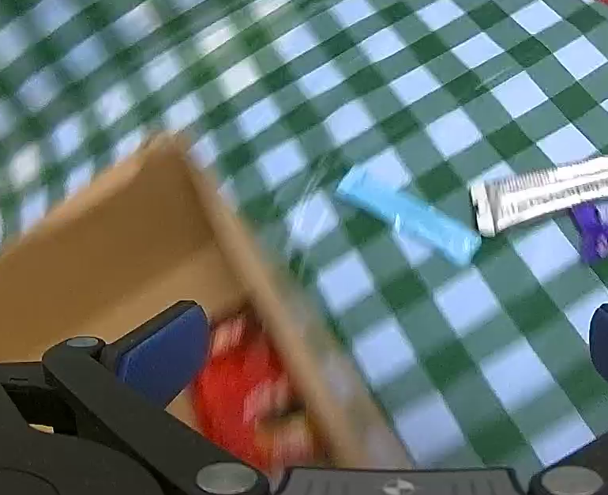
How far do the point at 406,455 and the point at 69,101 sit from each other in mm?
459

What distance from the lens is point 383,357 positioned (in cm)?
36.4

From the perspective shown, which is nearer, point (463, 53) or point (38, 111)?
point (463, 53)

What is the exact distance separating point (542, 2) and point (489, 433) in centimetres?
35.0

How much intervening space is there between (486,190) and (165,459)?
347mm

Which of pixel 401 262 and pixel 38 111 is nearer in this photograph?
pixel 401 262

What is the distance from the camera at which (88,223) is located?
35.4 centimetres

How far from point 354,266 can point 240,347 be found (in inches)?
3.85

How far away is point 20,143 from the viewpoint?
1.863 feet

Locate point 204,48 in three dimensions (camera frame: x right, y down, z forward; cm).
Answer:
(-9.9, -18.6, 53.8)

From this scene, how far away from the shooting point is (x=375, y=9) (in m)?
0.499

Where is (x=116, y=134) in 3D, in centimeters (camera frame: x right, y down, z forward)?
(-18.5, -10.4, 54.7)

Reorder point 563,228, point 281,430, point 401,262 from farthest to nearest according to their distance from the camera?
point 401,262
point 563,228
point 281,430

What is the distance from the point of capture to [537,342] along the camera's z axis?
1.075 ft

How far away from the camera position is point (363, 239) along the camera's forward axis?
0.405 metres

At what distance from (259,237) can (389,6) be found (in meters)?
0.241

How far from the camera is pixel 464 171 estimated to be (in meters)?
0.398

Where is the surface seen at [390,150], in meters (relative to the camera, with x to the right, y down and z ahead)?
(0.063, -0.071, 0.427)

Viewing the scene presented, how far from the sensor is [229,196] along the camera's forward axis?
46.6cm

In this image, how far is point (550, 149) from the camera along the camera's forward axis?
0.379 m

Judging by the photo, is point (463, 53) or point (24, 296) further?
point (463, 53)

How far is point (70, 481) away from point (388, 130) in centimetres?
40.1

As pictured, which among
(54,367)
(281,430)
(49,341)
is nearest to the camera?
(54,367)
